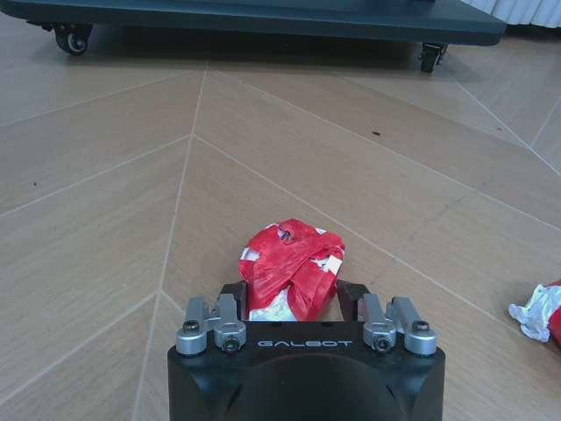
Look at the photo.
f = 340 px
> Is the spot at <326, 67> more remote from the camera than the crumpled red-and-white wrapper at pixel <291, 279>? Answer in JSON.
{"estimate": true}
